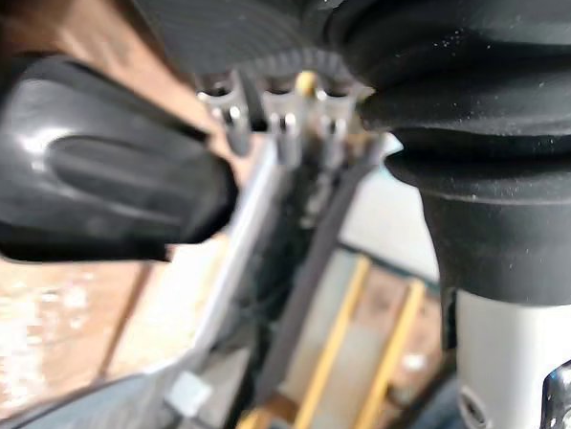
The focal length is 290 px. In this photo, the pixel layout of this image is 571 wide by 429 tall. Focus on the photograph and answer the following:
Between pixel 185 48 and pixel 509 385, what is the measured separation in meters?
0.120

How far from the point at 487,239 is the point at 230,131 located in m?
0.156

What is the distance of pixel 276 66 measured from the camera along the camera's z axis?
96mm

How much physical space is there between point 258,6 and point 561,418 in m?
0.111

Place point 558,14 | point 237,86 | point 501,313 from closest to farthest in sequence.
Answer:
point 558,14 → point 501,313 → point 237,86

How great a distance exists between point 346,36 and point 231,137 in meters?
0.136

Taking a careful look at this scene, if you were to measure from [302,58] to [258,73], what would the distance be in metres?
0.019

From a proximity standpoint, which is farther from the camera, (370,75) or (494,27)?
(370,75)

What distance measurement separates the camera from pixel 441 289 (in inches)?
3.02

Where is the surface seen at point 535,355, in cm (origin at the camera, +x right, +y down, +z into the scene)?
(5.2, 2.9, 5.8)

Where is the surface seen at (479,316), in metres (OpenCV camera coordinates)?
(0.044, 0.023, 0.064)

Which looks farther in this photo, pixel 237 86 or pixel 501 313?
pixel 237 86

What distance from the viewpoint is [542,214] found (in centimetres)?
5.1

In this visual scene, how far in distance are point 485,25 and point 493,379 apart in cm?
7.1

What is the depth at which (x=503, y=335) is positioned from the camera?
0.199 feet

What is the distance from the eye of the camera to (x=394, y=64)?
59 mm

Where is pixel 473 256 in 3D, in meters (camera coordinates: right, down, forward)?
(0.041, 0.009, 0.062)

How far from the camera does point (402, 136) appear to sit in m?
0.071

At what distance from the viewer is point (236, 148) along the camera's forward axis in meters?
0.212

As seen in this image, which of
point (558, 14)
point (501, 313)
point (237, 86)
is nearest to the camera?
point (558, 14)

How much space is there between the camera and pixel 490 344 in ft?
0.207

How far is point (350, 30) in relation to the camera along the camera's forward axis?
62 millimetres

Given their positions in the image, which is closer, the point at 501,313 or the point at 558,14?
the point at 558,14
